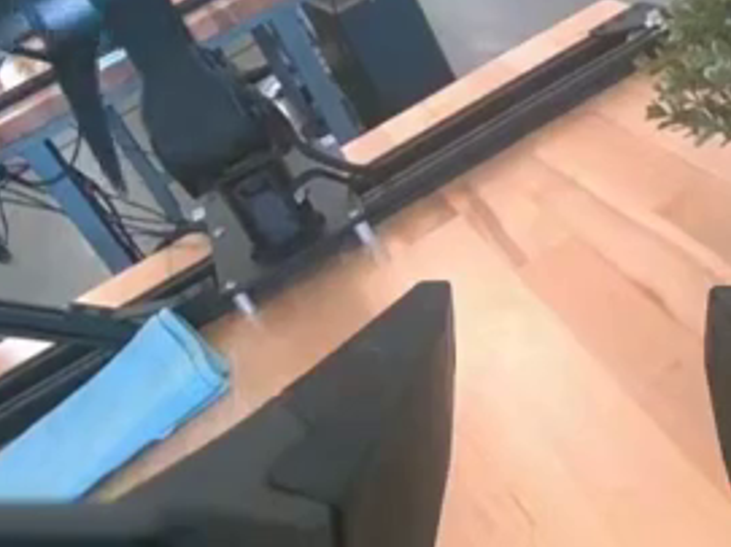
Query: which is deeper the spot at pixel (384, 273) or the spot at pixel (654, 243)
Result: The spot at pixel (384, 273).
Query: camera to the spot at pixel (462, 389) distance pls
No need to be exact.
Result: 50 centimetres.
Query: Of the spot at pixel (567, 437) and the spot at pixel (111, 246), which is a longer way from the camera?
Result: The spot at pixel (111, 246).
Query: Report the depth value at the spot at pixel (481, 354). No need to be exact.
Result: 52 centimetres.
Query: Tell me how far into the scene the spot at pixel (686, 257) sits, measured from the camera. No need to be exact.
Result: 49 centimetres.
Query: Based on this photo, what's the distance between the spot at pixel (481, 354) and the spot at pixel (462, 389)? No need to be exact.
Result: 3 centimetres.
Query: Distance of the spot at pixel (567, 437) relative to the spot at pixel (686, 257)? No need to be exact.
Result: 14 centimetres.
